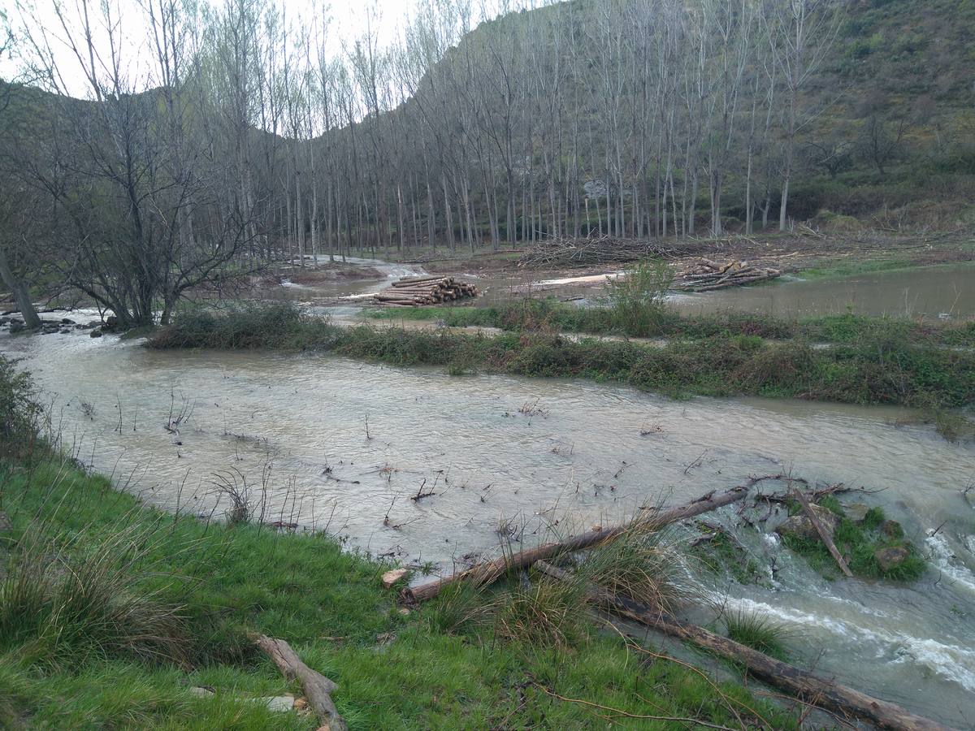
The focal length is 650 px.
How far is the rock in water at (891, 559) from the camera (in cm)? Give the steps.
Opposite edges: (874, 554), (908, 554)
Physical span ≈ 36.0 cm
Apparent span = 908 - 874 = 34 px
Distance from the camera = focal length · physical span / apparent span = 650 · 36.0 / 34 = 688.2 cm
